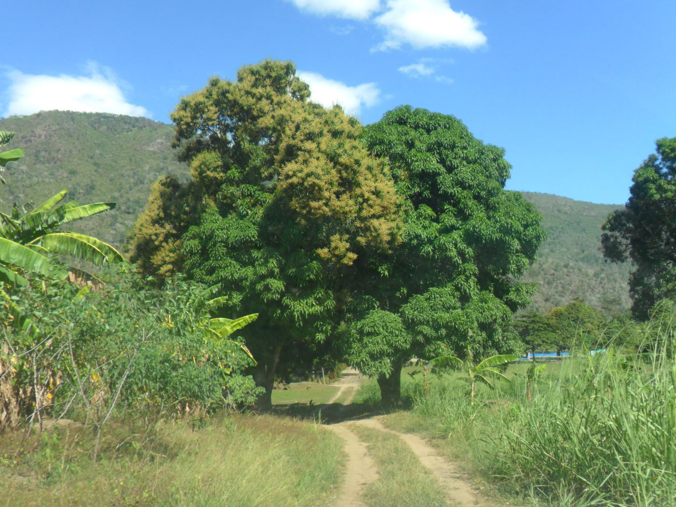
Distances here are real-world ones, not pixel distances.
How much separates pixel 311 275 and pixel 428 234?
3.77 m

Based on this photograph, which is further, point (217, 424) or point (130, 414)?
point (217, 424)

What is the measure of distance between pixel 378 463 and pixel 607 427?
189 inches

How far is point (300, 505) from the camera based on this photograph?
6386 millimetres

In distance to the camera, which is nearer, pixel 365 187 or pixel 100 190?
pixel 365 187

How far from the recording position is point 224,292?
14.9 meters

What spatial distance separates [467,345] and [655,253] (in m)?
17.4

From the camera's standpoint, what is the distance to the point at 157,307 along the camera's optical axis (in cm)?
731

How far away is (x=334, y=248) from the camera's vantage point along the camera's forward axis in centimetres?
1448

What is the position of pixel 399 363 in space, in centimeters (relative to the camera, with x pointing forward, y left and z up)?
(1702, -200, -355)

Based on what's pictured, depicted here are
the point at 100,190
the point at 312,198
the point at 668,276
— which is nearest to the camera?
the point at 312,198

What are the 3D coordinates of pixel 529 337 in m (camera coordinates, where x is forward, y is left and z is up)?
(44.87, -16.31, -7.14)

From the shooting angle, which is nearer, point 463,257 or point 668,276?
point 463,257

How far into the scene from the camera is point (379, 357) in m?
15.0

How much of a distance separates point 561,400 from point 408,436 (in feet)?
20.8

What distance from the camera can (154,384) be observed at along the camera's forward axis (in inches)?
267

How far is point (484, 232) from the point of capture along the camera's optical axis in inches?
606

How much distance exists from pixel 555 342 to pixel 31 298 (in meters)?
25.2

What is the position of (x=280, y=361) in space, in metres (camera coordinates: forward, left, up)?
(19.63, 2.13, -4.04)

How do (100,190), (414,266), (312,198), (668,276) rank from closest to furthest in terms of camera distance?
(312,198)
(414,266)
(668,276)
(100,190)

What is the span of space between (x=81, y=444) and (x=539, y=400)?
6225mm

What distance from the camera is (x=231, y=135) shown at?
18001 millimetres

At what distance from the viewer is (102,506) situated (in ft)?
17.5
